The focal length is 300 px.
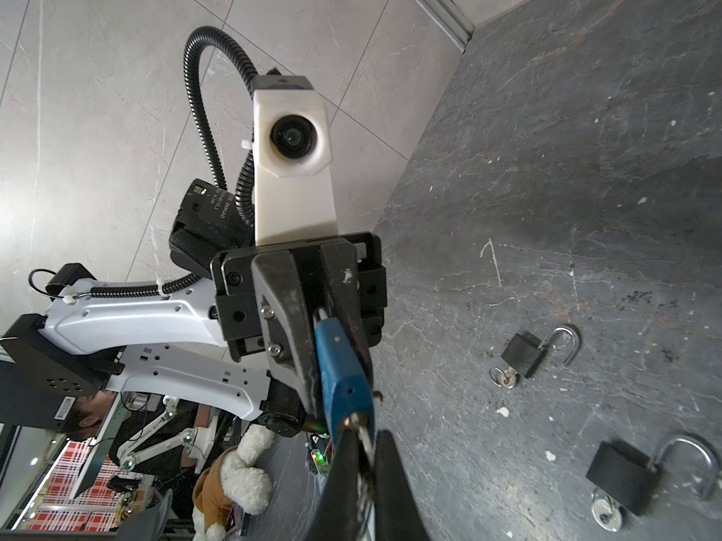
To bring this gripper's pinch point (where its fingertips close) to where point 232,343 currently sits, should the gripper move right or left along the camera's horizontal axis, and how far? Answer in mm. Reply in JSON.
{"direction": "left", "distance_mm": 79}

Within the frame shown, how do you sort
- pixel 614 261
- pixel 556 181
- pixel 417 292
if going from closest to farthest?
pixel 614 261 < pixel 556 181 < pixel 417 292

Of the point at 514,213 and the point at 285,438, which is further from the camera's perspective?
the point at 285,438

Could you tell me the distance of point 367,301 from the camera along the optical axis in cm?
19.5

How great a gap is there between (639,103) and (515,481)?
0.354 meters

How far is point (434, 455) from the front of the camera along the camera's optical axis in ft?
1.126

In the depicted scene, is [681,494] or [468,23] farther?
[468,23]

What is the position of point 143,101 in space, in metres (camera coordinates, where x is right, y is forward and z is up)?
(-0.412, 0.583, 0.301)

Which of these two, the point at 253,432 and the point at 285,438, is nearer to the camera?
the point at 285,438

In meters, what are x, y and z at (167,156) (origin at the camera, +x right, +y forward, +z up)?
(-0.390, 0.620, 0.215)

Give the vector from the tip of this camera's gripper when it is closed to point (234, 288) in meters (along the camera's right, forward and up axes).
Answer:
(-0.069, 0.070, 0.041)

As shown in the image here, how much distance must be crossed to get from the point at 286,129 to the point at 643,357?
0.932 feet

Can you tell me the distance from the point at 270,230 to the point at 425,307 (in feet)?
1.068

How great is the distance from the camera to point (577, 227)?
297 mm

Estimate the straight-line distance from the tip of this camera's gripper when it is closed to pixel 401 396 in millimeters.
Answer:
355

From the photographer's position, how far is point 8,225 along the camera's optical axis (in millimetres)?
579

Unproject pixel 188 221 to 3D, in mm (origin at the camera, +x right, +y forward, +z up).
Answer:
(-131, 234, 35)

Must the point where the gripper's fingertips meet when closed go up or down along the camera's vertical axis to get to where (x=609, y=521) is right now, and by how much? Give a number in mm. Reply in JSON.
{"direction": "down", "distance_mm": 109}

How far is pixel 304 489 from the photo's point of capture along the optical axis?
0.540m

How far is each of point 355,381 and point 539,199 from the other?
34.7 cm

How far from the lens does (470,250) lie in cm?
41.4

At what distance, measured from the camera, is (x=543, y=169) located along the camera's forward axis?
1.178 ft

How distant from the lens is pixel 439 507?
316 mm

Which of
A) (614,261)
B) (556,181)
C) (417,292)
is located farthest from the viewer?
(417,292)

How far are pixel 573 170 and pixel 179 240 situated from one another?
0.390 meters

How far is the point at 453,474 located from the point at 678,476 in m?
0.184

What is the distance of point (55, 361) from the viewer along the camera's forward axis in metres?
0.322
